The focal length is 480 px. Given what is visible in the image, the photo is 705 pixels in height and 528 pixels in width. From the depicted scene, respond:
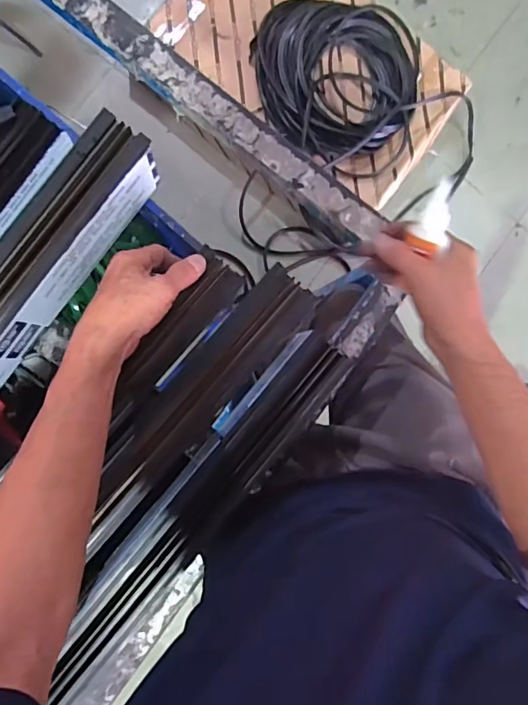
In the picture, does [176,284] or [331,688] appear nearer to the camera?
[331,688]

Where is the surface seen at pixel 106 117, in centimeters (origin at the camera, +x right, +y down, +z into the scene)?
(-15.1, -22.7, 46.9)

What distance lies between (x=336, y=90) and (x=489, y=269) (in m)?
0.722

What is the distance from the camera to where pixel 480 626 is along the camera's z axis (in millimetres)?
263

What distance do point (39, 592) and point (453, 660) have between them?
25.3 cm

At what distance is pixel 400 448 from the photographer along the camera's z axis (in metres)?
0.568

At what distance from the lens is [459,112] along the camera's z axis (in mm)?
1465

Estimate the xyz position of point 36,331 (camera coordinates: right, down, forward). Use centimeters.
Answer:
(-25.1, -2.3, 53.9)

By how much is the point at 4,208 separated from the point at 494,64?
1.642m

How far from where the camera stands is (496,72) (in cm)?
152.5

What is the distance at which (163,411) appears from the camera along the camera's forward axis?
480 mm

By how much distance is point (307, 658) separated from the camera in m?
0.238

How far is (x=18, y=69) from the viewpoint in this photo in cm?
135.3

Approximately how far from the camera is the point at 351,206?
0.598 metres

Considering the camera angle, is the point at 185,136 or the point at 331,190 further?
the point at 185,136

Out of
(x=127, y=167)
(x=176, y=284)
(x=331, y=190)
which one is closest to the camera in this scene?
(x=176, y=284)

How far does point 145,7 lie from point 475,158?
105.6 centimetres

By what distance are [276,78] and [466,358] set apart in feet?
4.007

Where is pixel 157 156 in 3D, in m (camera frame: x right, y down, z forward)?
(-0.306, -0.564, 1.398)

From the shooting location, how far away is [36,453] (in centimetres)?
34.5

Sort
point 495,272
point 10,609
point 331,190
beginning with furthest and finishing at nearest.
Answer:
point 495,272 → point 331,190 → point 10,609

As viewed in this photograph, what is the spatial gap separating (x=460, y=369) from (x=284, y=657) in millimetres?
267

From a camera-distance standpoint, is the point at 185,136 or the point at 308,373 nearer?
the point at 308,373
